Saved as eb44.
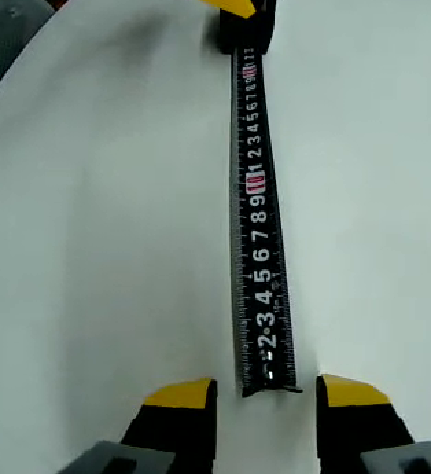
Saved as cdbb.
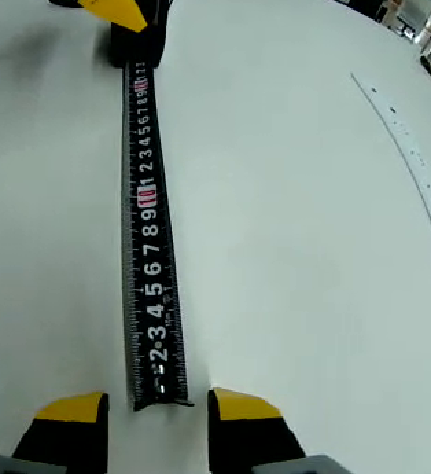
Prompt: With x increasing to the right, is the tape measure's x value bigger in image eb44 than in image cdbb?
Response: yes

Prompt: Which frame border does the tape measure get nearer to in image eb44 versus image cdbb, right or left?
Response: right

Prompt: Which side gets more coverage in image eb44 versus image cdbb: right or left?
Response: left

